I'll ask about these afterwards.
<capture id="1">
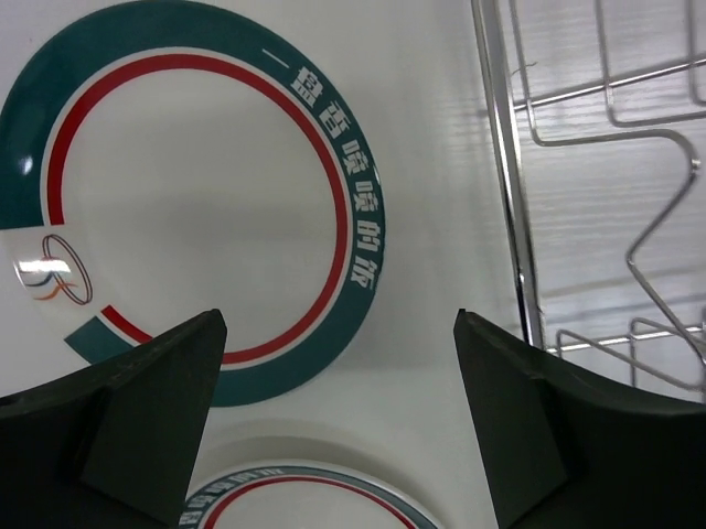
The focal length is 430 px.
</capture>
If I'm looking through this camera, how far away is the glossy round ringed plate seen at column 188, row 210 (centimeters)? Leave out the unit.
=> 22.3
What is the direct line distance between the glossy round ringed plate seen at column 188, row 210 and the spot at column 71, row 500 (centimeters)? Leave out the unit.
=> 17.1
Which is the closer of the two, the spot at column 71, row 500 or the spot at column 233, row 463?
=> spot at column 71, row 500
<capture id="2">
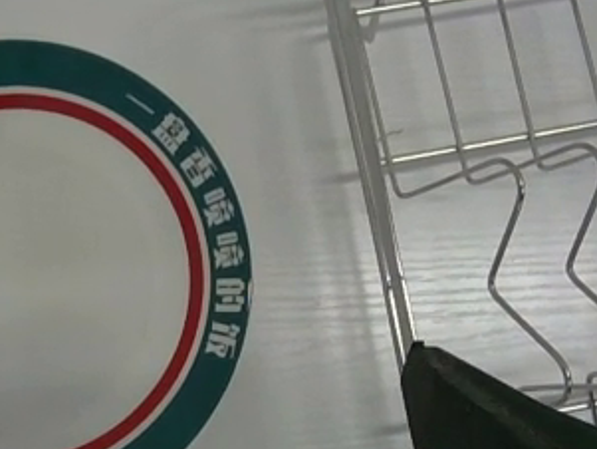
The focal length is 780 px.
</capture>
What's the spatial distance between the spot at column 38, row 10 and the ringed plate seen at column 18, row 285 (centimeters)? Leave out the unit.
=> 12.1
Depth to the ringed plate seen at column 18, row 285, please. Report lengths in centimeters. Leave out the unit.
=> 31.4
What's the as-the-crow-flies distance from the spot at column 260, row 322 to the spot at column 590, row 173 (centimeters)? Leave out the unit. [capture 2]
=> 15.6
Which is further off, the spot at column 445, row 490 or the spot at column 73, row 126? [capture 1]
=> spot at column 445, row 490
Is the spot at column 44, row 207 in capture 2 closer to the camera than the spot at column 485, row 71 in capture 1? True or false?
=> False.
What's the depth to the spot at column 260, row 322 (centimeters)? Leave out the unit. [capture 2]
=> 32.6
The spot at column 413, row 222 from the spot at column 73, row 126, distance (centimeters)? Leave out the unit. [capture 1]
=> 17.4
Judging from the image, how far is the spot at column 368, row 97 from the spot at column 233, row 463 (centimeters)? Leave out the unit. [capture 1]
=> 23.0
